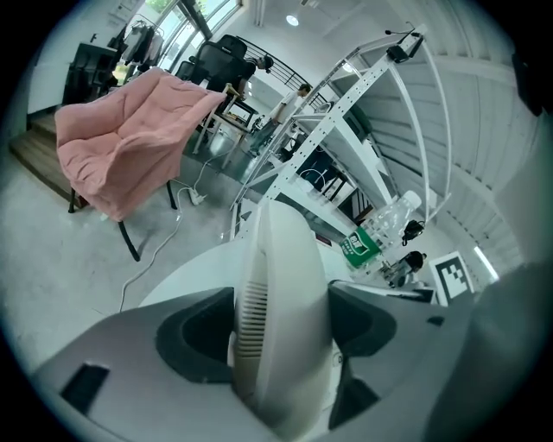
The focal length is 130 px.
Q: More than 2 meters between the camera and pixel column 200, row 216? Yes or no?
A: no
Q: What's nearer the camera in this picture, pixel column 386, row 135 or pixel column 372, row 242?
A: pixel column 372, row 242
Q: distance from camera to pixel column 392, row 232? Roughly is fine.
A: roughly 0.17 meters
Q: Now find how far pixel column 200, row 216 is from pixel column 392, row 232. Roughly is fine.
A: roughly 1.15 meters
